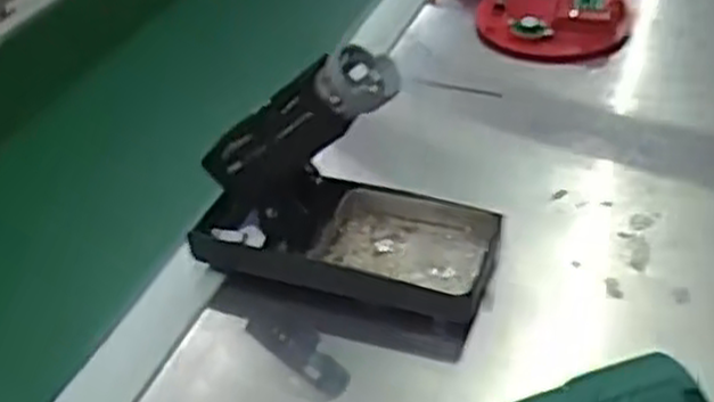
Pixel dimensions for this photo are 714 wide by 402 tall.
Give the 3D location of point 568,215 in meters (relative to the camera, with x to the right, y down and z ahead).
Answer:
(0.128, 0.009, 0.545)

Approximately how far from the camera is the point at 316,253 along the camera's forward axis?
51.5cm

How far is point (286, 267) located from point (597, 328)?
173 millimetres

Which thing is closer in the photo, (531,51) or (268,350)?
(268,350)

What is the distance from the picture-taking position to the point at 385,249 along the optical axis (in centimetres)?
51.7

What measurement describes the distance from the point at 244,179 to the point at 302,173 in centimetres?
3.6

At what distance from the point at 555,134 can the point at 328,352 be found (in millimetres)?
274

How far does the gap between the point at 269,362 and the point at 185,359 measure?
0.181 feet

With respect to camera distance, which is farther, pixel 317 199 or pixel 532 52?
pixel 532 52

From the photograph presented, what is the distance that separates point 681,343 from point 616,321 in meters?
0.03

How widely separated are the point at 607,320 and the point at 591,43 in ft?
0.99

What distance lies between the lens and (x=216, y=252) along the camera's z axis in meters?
0.52

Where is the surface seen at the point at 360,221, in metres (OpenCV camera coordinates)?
(0.002, 0.012, 0.538)

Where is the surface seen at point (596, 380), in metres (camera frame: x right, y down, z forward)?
(0.080, 0.060, 0.302)

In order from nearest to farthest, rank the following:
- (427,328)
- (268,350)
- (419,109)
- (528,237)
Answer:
(427,328)
(528,237)
(268,350)
(419,109)

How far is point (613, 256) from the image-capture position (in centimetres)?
51.7

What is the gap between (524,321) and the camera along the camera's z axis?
494 millimetres

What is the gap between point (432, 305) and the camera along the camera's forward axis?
0.47 metres

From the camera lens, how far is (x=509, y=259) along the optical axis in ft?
1.68

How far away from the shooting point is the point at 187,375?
0.59 m

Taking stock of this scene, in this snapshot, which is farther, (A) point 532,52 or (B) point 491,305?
(A) point 532,52

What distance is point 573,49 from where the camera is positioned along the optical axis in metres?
0.72

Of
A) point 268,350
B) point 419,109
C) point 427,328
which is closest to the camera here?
point 427,328
